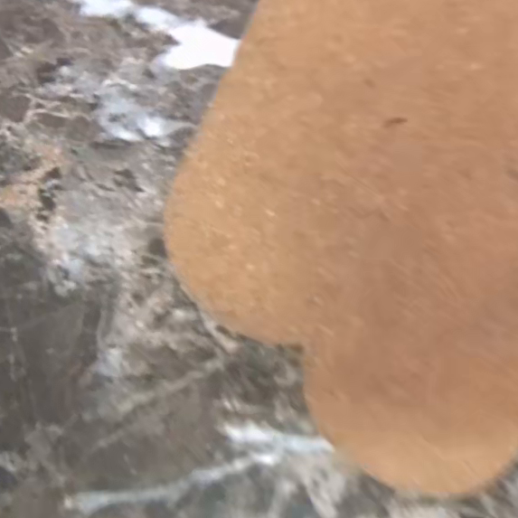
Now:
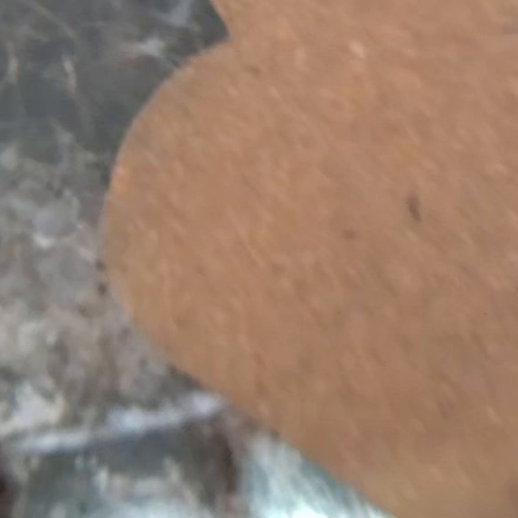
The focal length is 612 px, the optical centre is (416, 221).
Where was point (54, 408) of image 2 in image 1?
out of view
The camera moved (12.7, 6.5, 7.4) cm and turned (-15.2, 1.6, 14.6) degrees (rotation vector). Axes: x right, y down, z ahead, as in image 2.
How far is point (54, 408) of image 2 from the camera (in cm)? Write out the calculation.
Same point in image 1: out of view, so can't triangulate
Estimated depth ≈ 9.5 cm
